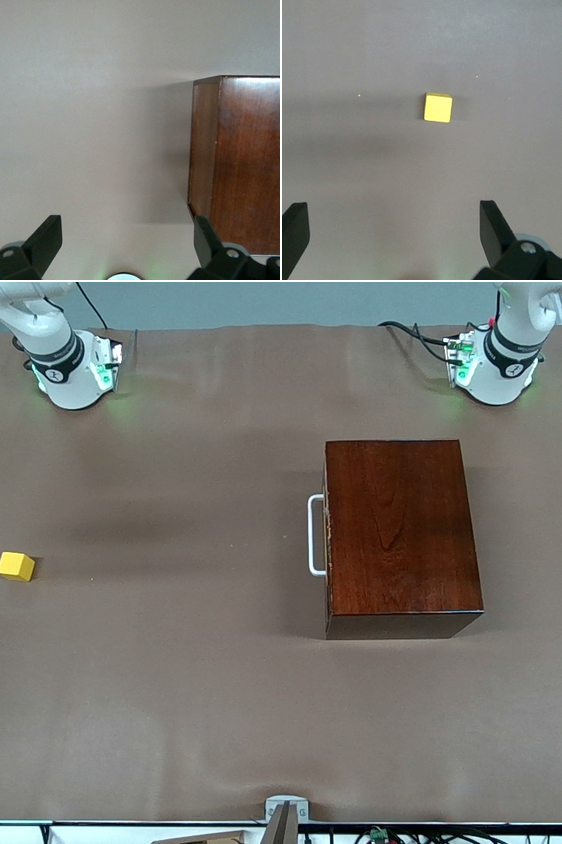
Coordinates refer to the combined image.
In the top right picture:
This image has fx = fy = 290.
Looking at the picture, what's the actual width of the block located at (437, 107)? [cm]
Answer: ~5.4 centimeters
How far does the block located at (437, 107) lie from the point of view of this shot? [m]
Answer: ~0.564 meters
